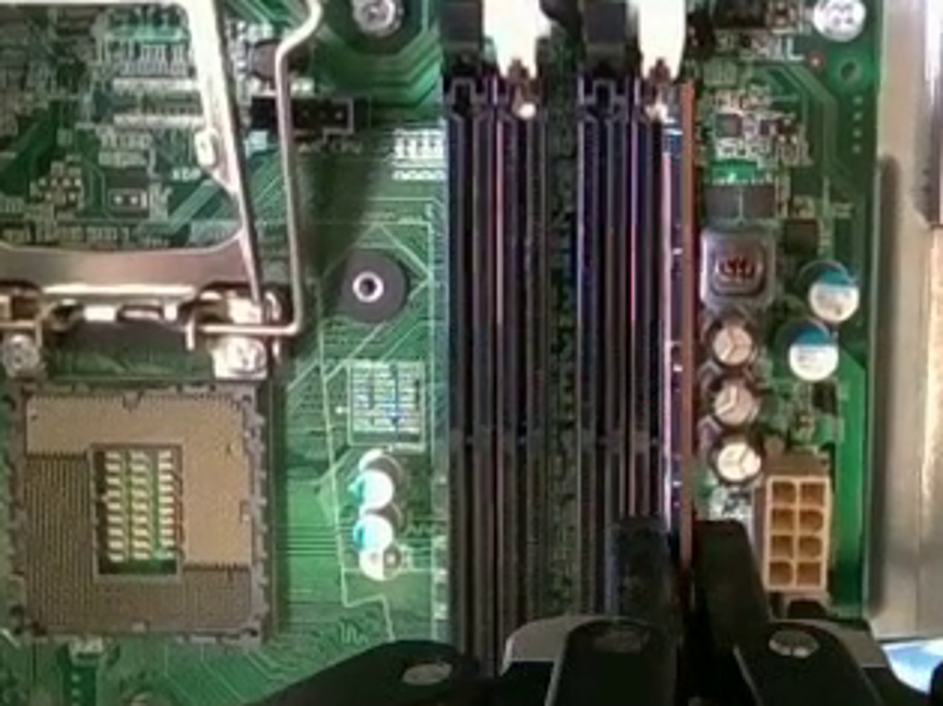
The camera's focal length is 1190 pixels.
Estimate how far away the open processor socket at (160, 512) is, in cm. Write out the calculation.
Real size ~ 3.9 cm
Endpoints: (17, 515), (262, 510)
Size in the image = sqrt((262 - 17)**2 + (515 - 510)**2) = 245 px
Distance from the camera = focal length * real size / size in the image = 1190 * 3.9 / 245 = 18.9 cm
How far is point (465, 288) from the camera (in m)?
0.18
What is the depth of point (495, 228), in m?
0.18
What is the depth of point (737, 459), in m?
0.18
